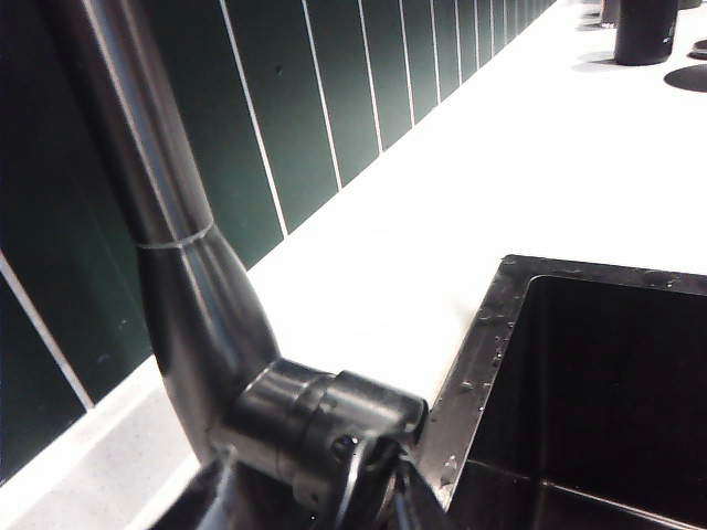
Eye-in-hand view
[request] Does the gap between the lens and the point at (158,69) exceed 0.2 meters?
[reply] no
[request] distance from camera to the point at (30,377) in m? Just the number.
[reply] 0.201
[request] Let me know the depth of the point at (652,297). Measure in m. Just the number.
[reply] 0.319
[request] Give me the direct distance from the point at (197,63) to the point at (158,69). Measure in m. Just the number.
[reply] 0.133
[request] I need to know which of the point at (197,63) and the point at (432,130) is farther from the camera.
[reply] point at (432,130)
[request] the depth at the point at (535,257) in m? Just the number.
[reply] 0.365
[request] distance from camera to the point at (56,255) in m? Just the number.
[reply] 0.206
